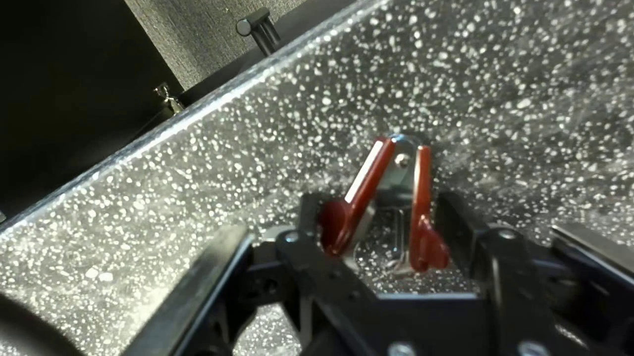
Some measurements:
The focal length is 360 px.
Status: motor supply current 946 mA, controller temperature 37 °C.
i need the depth for the spot at column 422, row 147
159mm.
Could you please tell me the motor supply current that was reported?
946 mA.
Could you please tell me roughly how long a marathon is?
A marathon is about 42.2 kilometres long.
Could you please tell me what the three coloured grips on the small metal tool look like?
There are only two grips, not three.
Which one is more distant from the lens: the spot at pixel column 370, row 186 or the spot at column 358, row 248?
The spot at column 358, row 248.
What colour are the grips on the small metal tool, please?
Dark red.
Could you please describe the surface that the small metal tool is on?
It is on a dark grey surface with white speckles.
